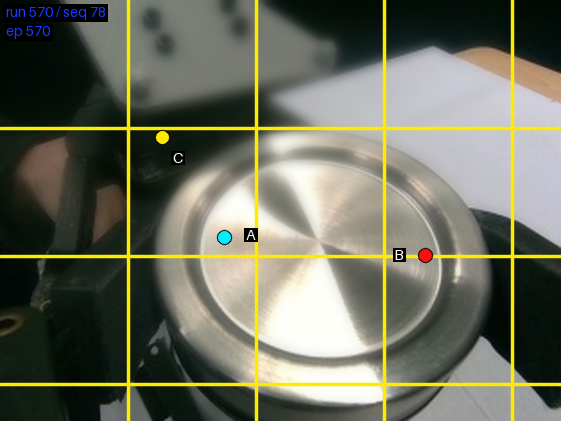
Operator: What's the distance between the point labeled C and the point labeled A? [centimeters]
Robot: 5.6 centimetres.
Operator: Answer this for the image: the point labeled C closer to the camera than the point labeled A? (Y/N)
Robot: N.
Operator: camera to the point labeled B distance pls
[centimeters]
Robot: 7.6 centimetres.
